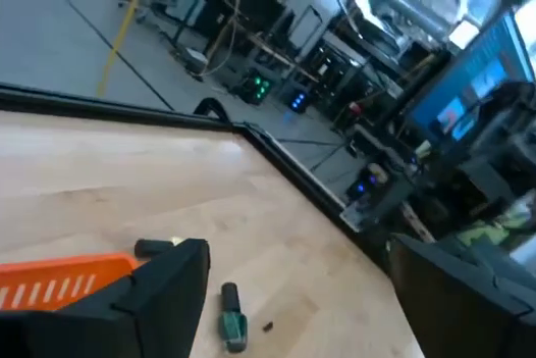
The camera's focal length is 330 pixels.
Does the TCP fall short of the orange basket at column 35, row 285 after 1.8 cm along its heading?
Yes

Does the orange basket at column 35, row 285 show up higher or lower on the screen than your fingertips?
Lower

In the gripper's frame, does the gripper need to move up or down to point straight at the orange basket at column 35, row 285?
Down

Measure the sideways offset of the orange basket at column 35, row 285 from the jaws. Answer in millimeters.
Left by 128 mm

